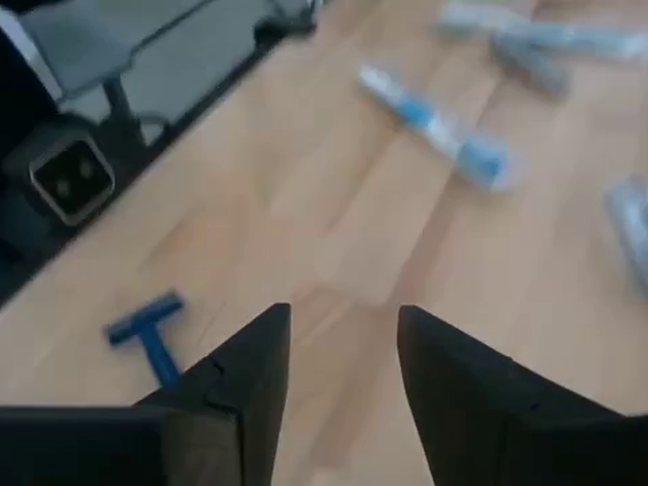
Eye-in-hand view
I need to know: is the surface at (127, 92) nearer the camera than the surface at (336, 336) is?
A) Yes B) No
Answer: B) No
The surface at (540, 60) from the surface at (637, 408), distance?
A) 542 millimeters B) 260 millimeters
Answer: B) 260 millimeters
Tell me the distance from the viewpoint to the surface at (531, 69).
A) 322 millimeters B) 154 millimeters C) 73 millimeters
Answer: A) 322 millimeters
